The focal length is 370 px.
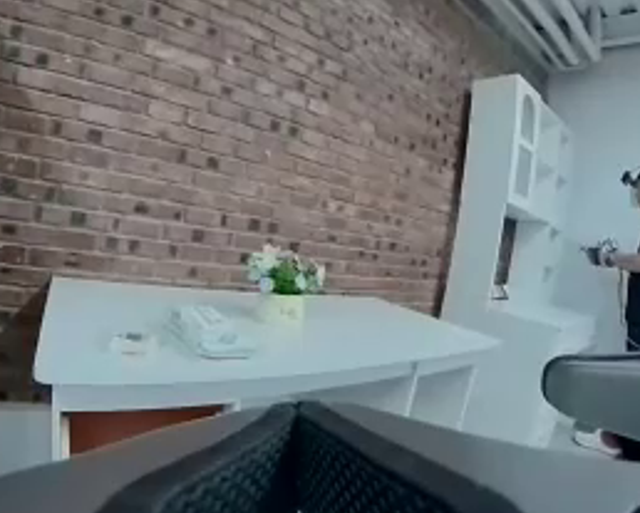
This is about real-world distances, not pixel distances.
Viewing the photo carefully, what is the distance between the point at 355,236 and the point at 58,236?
3.570 ft

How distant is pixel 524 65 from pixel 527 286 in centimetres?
158.8

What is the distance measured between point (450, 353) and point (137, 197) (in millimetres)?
958

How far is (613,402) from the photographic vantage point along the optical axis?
131mm

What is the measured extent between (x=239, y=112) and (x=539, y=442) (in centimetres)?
198.8

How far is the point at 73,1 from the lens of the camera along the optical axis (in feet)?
2.463

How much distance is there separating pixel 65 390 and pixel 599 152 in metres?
3.244

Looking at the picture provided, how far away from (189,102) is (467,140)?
1549 millimetres

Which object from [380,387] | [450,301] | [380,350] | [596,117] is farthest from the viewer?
[596,117]

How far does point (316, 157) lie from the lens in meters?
1.354

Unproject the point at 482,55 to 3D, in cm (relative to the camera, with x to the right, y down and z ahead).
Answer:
(99.1, -118.3, 198.4)

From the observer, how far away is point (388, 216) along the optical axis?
5.405 feet

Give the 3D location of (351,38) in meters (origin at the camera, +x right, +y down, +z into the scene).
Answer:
(0.137, -0.873, 1.361)

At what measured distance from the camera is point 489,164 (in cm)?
176.4

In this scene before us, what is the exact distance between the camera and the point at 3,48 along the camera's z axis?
67.5 centimetres

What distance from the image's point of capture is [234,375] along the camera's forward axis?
1.882 ft

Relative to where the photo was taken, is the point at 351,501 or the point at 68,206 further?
the point at 68,206

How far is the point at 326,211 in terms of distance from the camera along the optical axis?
4.675ft

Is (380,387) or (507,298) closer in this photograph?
(380,387)

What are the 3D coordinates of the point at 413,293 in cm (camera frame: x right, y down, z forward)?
(46.3, 18.7, 184.9)

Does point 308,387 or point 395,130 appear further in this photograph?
point 395,130

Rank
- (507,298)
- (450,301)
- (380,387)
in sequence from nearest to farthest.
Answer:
(380,387) → (450,301) → (507,298)

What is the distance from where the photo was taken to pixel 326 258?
4.802 ft
